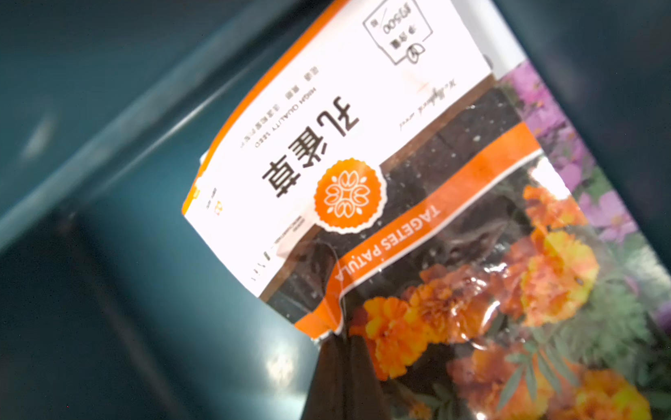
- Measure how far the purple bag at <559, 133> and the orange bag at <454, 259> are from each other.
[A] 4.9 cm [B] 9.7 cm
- A
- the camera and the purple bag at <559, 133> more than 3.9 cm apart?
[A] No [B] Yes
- B
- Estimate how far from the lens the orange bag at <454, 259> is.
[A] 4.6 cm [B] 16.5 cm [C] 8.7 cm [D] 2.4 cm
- C
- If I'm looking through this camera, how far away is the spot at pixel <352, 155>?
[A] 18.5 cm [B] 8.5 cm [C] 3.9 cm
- B
